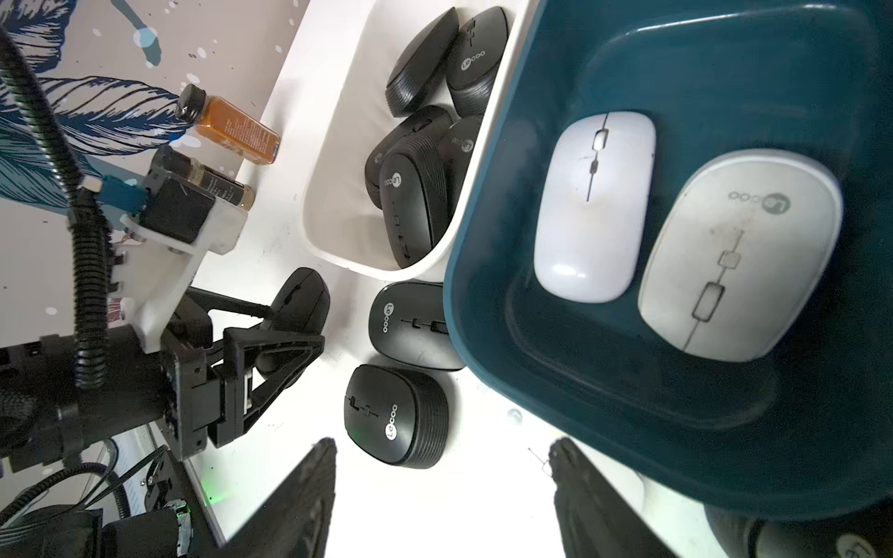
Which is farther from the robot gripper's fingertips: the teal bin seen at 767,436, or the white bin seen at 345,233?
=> The white bin.
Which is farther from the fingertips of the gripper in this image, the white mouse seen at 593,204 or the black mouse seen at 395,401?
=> The white mouse.
